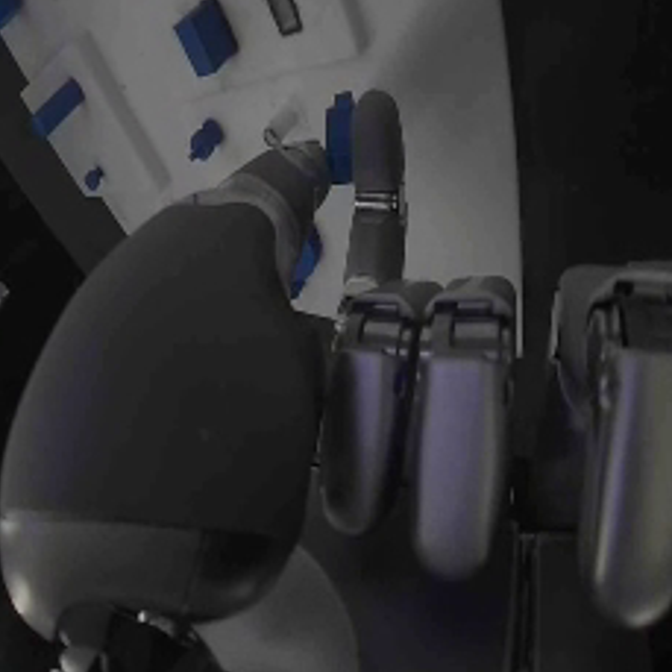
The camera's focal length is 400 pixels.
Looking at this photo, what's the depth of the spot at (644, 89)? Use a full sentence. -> The spot at (644, 89) lies at roughly 10.4 centimetres from the camera.
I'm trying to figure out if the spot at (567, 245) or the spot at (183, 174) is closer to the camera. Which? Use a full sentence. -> Between the spot at (567, 245) and the spot at (183, 174), the one closer to the camera is the spot at (567, 245).
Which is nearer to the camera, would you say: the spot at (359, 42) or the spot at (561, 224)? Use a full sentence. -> Between the spot at (359, 42) and the spot at (561, 224), the one that comes first in depth is the spot at (359, 42).
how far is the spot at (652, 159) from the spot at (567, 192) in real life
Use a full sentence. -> distance from the spot at (567, 192) to the spot at (652, 159) is roughly 3.8 centimetres
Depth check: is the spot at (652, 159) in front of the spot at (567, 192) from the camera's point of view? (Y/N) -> Y.
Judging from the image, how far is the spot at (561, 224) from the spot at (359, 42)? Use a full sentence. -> As the crow flies, the spot at (561, 224) to the spot at (359, 42) is 10.9 centimetres.
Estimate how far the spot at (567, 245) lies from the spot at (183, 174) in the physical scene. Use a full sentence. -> distance from the spot at (183, 174) to the spot at (567, 245) is roughly 24.1 centimetres
